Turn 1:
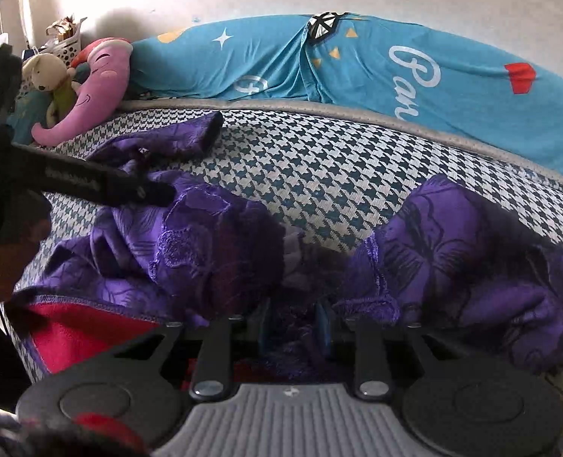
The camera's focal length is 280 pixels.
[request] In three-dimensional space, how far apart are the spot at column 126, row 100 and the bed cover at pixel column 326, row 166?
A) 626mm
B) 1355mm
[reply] A
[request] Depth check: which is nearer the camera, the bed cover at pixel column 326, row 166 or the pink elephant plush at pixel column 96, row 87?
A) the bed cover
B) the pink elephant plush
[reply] A
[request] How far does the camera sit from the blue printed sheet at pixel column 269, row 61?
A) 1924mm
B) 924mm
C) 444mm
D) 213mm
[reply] C
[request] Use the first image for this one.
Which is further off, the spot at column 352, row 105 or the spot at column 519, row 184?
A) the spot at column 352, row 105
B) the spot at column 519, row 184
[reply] A
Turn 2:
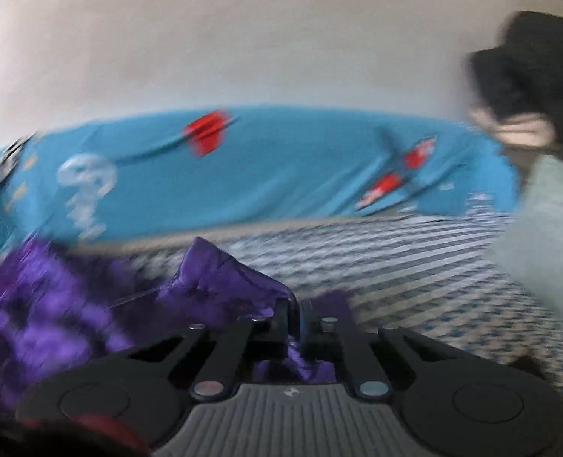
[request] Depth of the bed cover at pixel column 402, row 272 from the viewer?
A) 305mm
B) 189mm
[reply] A
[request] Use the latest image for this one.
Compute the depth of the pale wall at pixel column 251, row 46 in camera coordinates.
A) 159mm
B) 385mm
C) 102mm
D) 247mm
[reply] B
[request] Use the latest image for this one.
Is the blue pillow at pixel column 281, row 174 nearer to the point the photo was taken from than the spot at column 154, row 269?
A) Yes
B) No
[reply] B
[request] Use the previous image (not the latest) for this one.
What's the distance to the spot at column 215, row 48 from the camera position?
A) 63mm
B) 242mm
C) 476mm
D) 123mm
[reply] C
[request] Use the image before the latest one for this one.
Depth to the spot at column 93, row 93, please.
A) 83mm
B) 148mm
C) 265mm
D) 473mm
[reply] D
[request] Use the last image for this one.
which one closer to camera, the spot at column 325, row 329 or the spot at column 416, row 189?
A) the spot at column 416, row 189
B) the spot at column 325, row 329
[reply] B
